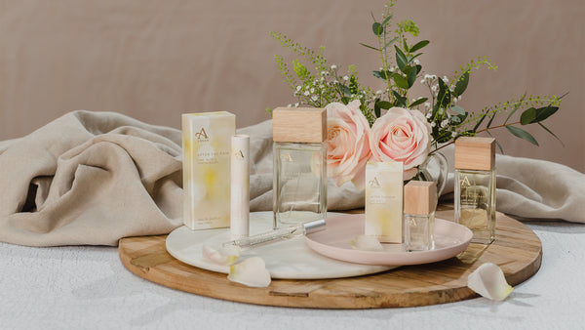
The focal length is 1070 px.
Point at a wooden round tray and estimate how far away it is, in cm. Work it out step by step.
Pixel: (349, 290)
Edge pixels: (130, 269), (539, 267)
Span in the image = √((539 − 130)² + (269 − 267)²) = 409 px
Actual span ≈ 43.5 cm
Distance = focal length × actual span ÷ span in the image = 1070 × 43.5 ÷ 409 = 113.8 cm
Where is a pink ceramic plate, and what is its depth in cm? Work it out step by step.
Pixel: (391, 253)
Edge pixels: (305, 239), (467, 245)
Span in the image = √((467 − 305)² + (245 − 239)²) = 162 px
Actual span ≈ 18.5 cm
Distance = focal length × actual span ÷ span in the image = 1070 × 18.5 ÷ 162 = 122.2 cm
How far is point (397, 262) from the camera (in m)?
1.145
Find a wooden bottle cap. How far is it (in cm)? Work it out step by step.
Pixel: (299, 125)
Edge pixels: (272, 124), (326, 125)
Span in the image = √((326 − 272)² + (125 − 124)²) = 54 px
Actual span ≈ 6.2 cm
Distance = focal length × actual span ÷ span in the image = 1070 × 6.2 ÷ 54 = 122.9 cm
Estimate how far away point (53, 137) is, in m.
1.476
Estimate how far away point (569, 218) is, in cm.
144.0
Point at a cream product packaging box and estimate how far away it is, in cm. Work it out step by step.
Pixel: (207, 169)
Edge pixels: (205, 228), (209, 112)
Span in the image = √((209 − 205)² + (228 − 112)²) = 116 px
Actual span ≈ 14.0 cm
Distance = focal length × actual span ÷ span in the image = 1070 × 14.0 ÷ 116 = 129.1 cm
